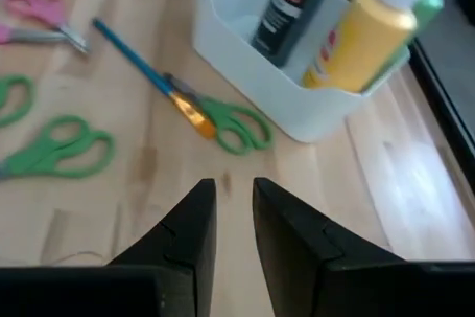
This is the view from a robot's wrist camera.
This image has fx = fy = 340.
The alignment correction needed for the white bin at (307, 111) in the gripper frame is 0.078 metres right and 0.026 metres down.
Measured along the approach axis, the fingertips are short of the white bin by 0.198 metres.
